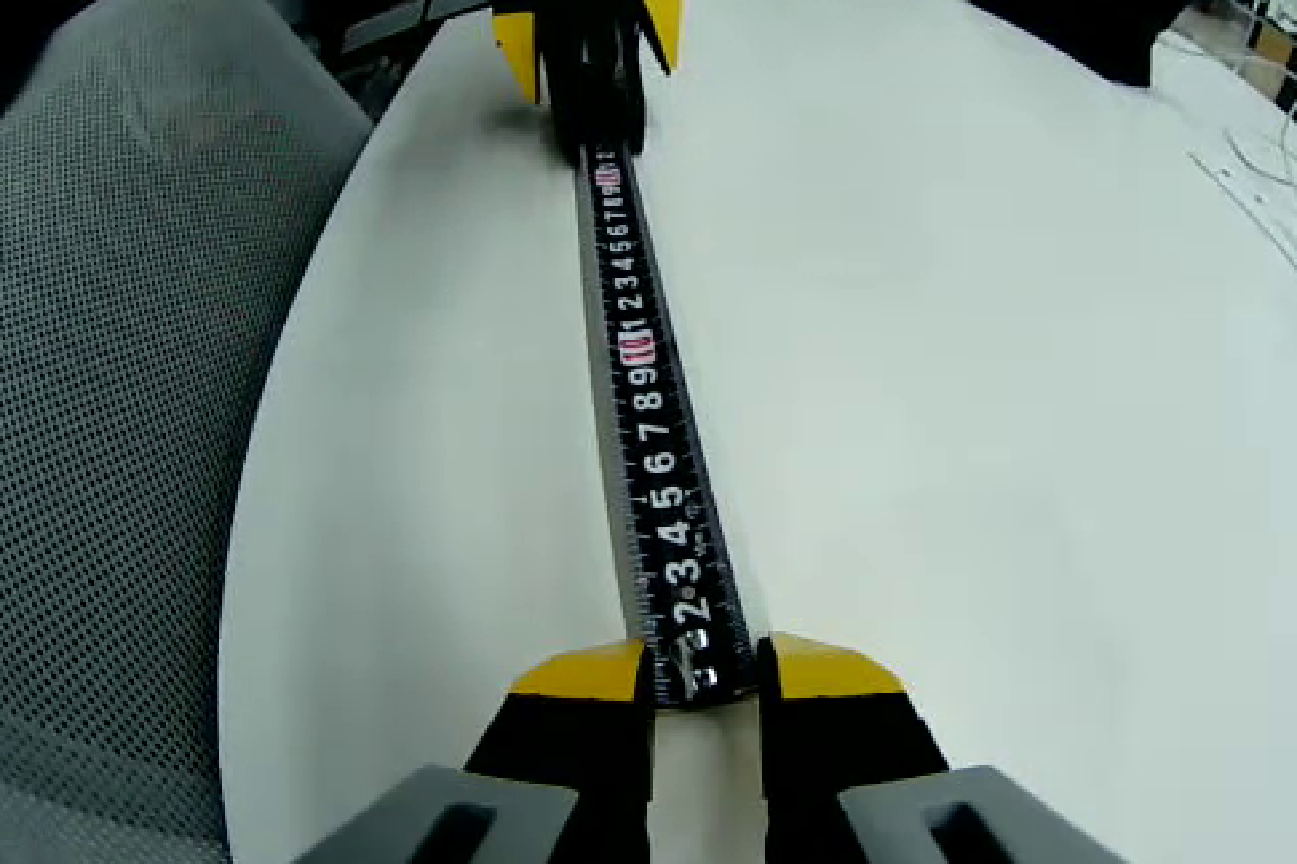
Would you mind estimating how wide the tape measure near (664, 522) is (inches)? roughly 1.0 inches
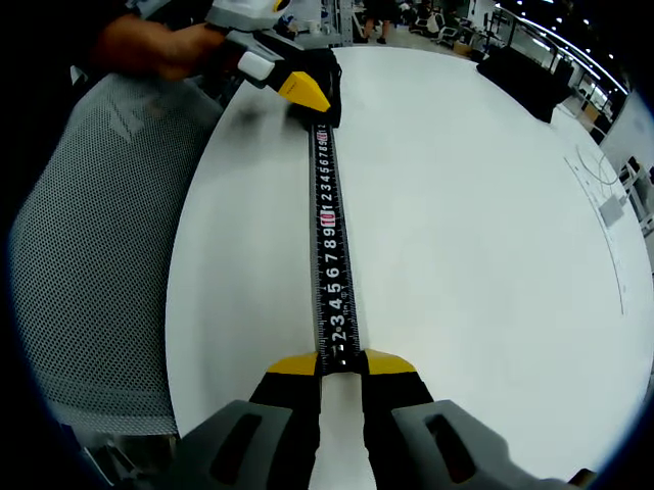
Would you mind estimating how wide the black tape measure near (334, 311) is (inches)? roughly 0.9 inches
